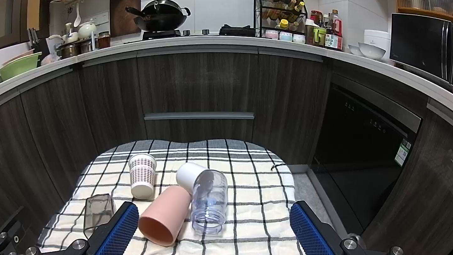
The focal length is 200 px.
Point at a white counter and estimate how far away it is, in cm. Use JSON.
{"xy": [198, 42], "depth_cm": 80.2}
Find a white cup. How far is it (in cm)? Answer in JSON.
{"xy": [191, 176], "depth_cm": 41.0}
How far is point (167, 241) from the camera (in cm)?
31.7
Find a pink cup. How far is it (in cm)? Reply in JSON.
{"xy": [163, 220], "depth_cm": 29.6}
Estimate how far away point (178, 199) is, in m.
0.354
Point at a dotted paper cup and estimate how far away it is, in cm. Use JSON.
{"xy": [142, 175], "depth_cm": 41.5}
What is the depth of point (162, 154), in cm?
58.6
